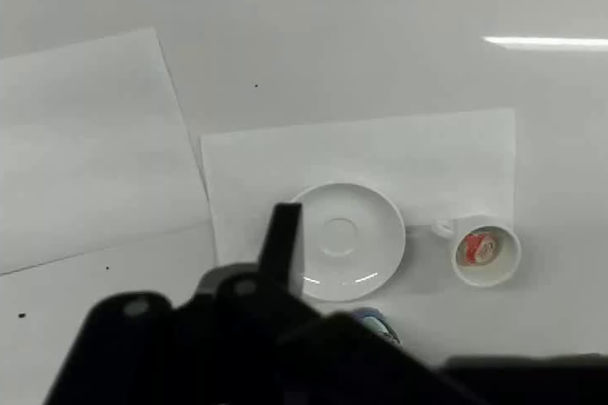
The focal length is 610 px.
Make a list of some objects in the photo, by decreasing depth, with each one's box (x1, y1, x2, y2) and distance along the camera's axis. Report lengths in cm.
- white saucer: [293, 183, 406, 301], 56.9 cm
- white cup: [433, 215, 522, 288], 56.0 cm
- white paper sheet: [202, 109, 515, 263], 55.8 cm

